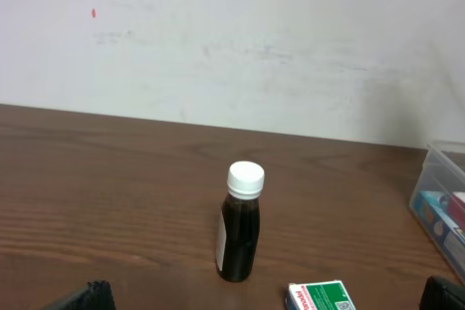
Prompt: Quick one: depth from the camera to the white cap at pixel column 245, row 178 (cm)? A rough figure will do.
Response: 26 centimetres

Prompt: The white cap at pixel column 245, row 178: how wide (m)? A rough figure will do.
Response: 0.03 metres

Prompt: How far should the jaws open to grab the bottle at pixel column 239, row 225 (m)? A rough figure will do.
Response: 0.03 metres

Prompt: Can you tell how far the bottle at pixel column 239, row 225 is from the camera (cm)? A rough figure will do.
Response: 28 centimetres

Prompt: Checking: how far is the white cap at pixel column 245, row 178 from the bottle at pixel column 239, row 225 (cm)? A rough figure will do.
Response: 4 centimetres

